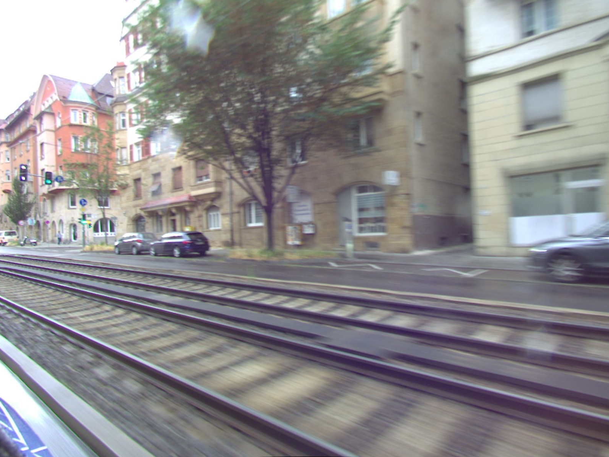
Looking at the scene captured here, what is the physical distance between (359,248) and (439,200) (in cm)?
504

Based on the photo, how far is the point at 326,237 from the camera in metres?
19.9

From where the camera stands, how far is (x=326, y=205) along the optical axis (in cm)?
1985

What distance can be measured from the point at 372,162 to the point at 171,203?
59.0 ft

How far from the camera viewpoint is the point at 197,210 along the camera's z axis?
28105 mm

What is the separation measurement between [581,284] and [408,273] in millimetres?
4474

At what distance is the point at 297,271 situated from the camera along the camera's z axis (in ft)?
45.5

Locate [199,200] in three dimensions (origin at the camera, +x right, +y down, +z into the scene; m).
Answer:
(-7.50, -1.94, 27.29)

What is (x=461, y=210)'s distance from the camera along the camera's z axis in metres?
22.0

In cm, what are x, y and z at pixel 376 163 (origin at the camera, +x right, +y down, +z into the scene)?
(339, -298, 1785)

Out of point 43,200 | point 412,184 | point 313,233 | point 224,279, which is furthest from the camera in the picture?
point 43,200

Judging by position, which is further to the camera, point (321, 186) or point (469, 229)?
point (469, 229)

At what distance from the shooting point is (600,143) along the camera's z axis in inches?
483

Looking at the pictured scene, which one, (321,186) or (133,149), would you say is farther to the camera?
(133,149)

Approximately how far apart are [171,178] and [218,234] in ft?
24.6

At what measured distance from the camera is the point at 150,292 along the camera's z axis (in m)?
10.0

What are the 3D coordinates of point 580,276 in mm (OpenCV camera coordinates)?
(6540, 1110, 8923)

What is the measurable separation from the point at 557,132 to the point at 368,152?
6542mm

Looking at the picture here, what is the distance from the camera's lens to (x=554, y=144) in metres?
13.1

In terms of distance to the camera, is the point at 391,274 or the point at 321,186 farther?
the point at 321,186

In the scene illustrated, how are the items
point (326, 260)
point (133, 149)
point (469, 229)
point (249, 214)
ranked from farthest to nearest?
1. point (133, 149)
2. point (249, 214)
3. point (469, 229)
4. point (326, 260)

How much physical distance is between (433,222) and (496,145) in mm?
5409

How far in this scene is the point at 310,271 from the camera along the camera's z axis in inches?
538
